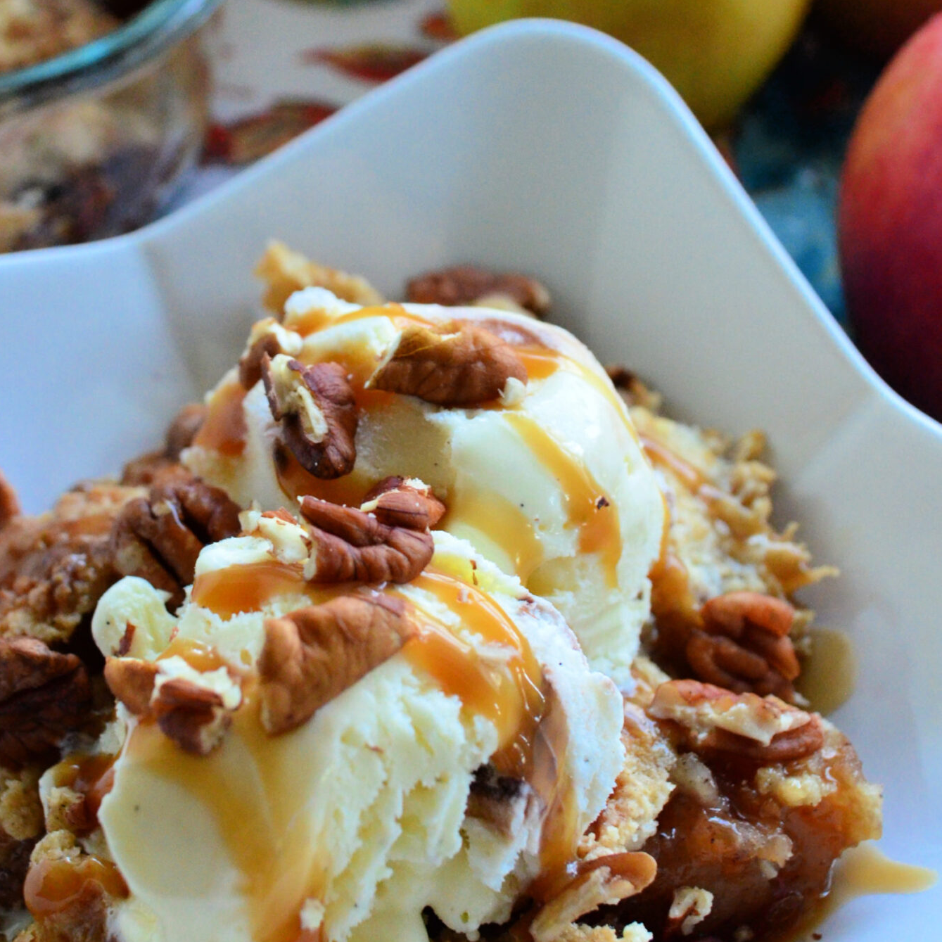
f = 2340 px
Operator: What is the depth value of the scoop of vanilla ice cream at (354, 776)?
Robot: 26.7cm
